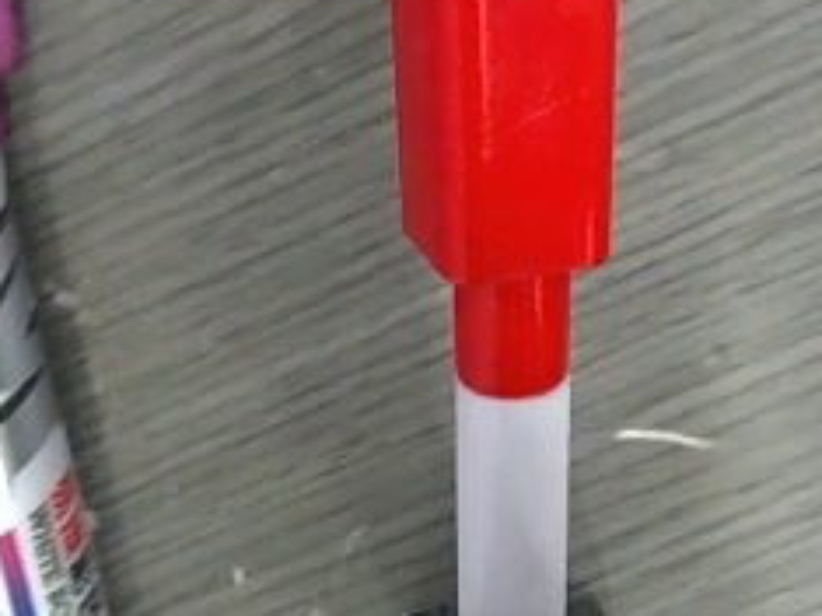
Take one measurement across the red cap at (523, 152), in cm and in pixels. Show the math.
Real size ≈ 1.5 cm
Edge pixels: (400, 152), (610, 152)
Size in the image = 610 - 400 = 210 px
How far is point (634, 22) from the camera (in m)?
0.12
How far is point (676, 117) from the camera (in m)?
0.13
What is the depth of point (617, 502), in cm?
14.4
